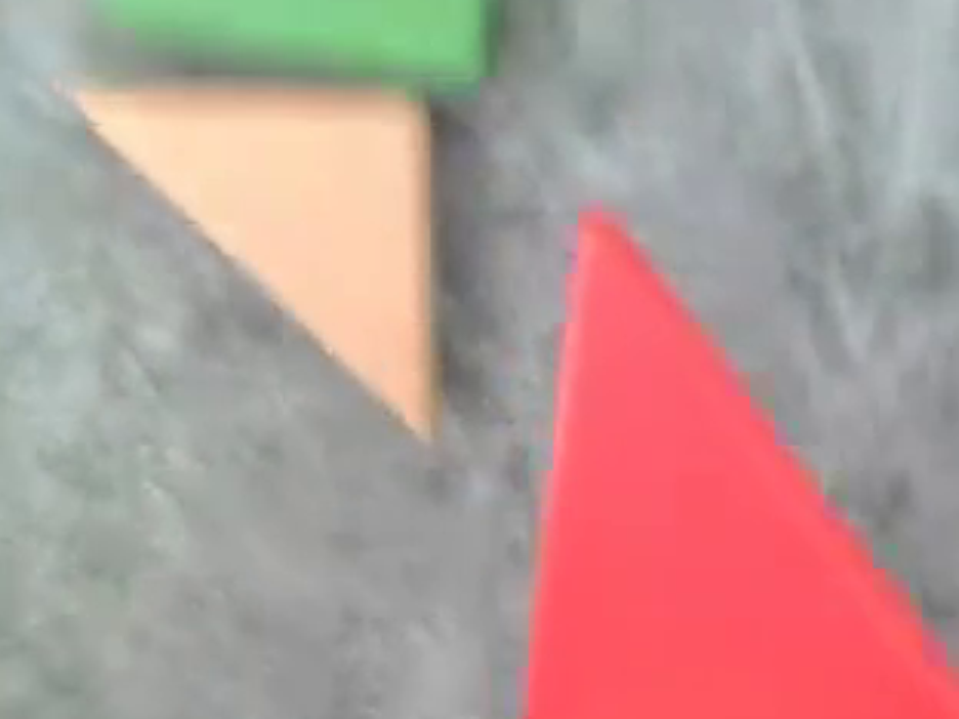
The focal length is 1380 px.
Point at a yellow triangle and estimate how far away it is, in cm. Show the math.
Position in the image: (302, 182)
Endpoints: (246, 269), (409, 97)
Apparent span = √((409 - 246)² + (269 - 97)²) = 237 px
Real span ≈ 2.4 cm
Distance = focal length · real span / apparent span = 1380 · 2.4 / 237 = 14.0 cm
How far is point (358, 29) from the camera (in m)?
0.128
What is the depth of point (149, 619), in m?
0.165
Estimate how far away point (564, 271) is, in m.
0.149
